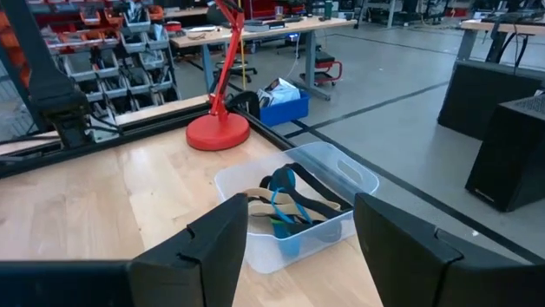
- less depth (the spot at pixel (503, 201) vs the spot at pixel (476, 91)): the spot at pixel (503, 201)
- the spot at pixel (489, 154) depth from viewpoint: 1.5 meters
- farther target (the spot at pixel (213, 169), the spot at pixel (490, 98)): the spot at pixel (490, 98)
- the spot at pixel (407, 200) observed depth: 1.6 meters
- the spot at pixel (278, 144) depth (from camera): 0.6 meters
